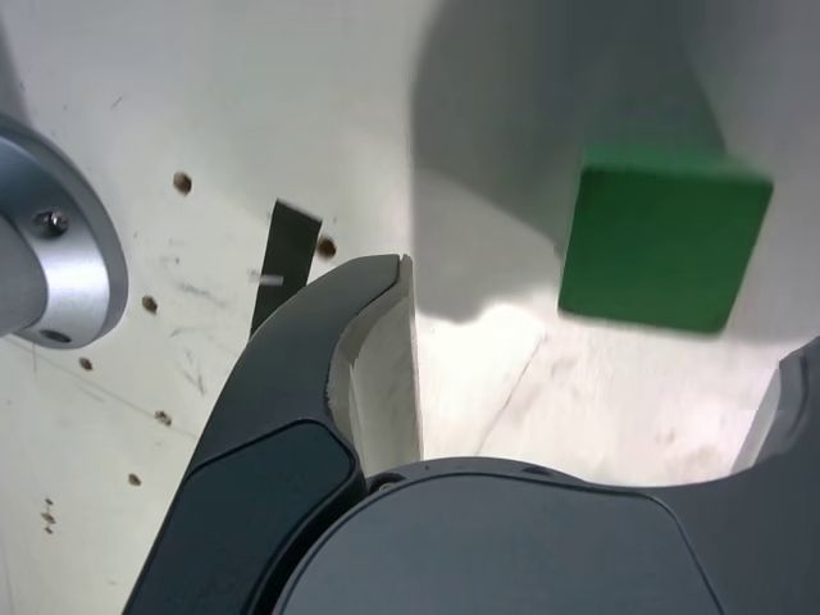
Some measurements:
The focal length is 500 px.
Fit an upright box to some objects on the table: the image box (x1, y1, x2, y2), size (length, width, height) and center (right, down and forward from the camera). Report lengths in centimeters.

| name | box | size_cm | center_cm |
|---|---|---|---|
| green cube | [559, 146, 773, 333] | [4.1, 4.0, 4.0] | [6.6, -2.2, 13.8] |

